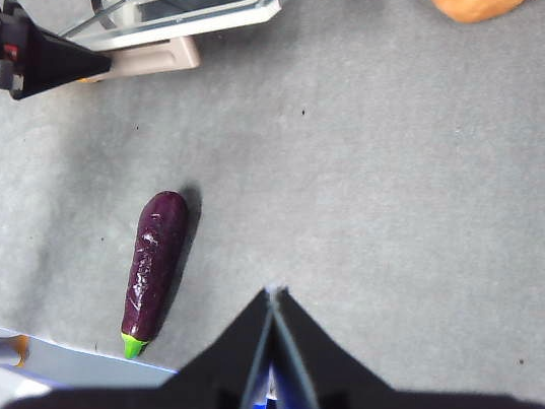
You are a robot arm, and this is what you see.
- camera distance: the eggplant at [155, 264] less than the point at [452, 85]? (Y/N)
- N
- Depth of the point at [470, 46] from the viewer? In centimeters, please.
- It's 36.8 cm away.
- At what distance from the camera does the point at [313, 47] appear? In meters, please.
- 0.441 m, roughly.
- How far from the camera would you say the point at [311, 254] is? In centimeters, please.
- It's 39.8 cm away.
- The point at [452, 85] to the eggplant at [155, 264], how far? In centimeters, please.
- Close to 30.6 cm.
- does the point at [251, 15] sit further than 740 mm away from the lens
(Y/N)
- N
